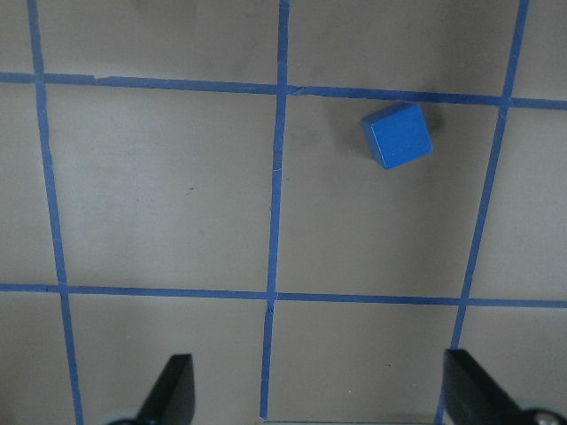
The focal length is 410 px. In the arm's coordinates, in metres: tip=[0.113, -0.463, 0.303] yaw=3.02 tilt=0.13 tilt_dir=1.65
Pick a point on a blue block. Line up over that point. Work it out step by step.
Blue block: at (396, 133)
Spot straight below the gripper: (288, 198)
Error right in the picture ≈ 0.101 m
Error up in the picture ≈ 0.073 m
Picture right, in the arm's axes = (cos(yaw), sin(yaw)) = (cos(3.02), sin(3.02)) = (-0.993, 0.121)
Picture up, in the arm's axes = (-sin(yaw), cos(yaw)) = (-0.121, -0.993)
Move = error right × picture right + error up × picture up = 0.101 × (-0.993, 0.121) + 0.073 × (-0.121, -0.993) = (-0.109, -0.060) m
Goal = tip + move = (0.113, -0.463) + (-0.109, -0.060) = (0.004, -0.523) m
Length of the move = √((-0.109)² + (-0.060)²) = 0.124 m
Already lined up (within 0.02 m)? 0.124 ≥ 0.02, so no
